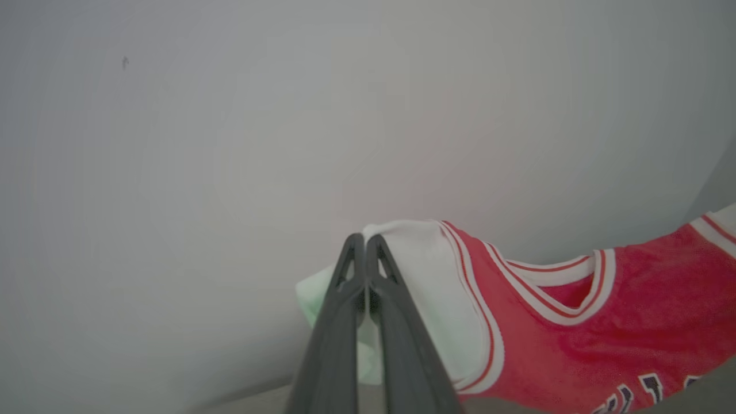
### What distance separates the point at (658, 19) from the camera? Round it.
28 cm

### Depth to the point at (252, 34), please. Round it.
26 cm

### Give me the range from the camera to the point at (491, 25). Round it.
29 cm

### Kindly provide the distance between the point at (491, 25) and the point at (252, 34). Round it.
25 cm

